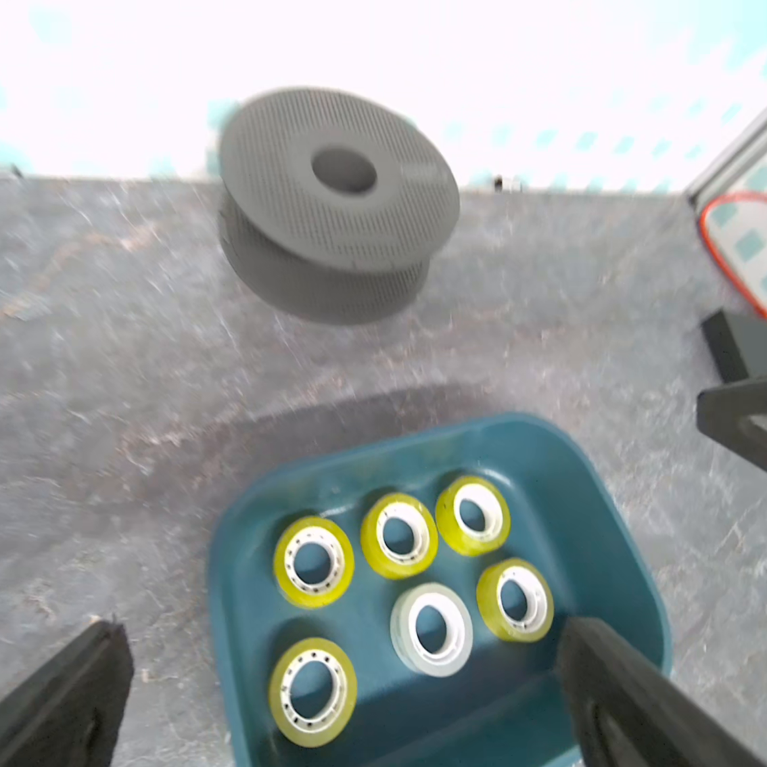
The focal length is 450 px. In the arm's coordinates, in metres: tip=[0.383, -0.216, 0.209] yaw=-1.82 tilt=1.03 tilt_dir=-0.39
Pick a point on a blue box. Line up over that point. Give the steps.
Blue box: pixel (420, 731)
Where the gripper would land: (261, 672)
Offset right in the image: about 0.093 m
Offset up in the image: about -0.027 m
Image right, in the arm's axes = (cos(yaw), sin(yaw)) = (cos(-1.82), sin(-1.82)) = (-0.247, -0.969)
Image up, in the arm's axes = (-sin(yaw), cos(yaw)) = (0.969, -0.247)
Move = offset right * image right + offset up * image up = 0.093 * (-0.247, -0.969) + (-0.027) * (0.969, -0.247) = (-0.049, -0.083) m
Goal = tip + move = (0.383, -0.216) + (-0.049, -0.083) = (0.334, -0.299) m
Distance to move = sqrt((-0.049)^2 + (-0.083)^2) = 0.096 m
Lined up before the move (within 0.02 m)? 0.096 >= 0.02, so no
